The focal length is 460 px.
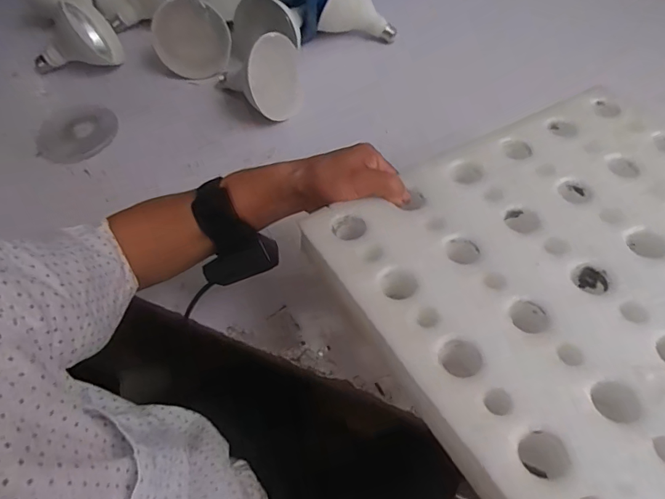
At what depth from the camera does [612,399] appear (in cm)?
27.6

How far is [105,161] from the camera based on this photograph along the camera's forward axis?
658mm

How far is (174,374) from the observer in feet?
1.933

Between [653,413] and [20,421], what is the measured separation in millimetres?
340

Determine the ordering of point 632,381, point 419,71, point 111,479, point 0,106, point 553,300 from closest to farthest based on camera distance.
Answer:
point 111,479
point 632,381
point 553,300
point 0,106
point 419,71

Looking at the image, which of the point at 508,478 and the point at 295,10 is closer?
the point at 508,478

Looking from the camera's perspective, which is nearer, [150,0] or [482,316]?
[482,316]

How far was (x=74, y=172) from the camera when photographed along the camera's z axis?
2.160ft

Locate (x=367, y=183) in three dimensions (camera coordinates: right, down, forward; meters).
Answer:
(0.031, -0.057, 0.394)

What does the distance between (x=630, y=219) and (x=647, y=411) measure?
168mm

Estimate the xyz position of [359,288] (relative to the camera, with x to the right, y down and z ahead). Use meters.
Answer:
(0.020, 0.029, 0.340)

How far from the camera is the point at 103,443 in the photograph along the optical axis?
0.894 ft

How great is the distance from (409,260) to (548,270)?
103mm

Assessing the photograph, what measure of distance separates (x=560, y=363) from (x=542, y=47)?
2.932 feet

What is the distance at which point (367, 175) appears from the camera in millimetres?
394

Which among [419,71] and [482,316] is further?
[419,71]

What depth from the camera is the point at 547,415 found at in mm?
270

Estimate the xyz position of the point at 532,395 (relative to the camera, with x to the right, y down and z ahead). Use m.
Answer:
(0.122, 0.089, 0.279)

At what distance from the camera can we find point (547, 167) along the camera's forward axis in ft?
1.366

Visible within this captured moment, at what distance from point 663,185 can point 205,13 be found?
64.1 cm

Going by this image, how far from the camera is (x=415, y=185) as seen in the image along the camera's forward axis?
410 millimetres

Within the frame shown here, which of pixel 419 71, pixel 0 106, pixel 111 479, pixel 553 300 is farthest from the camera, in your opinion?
pixel 419 71

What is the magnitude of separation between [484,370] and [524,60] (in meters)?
0.892
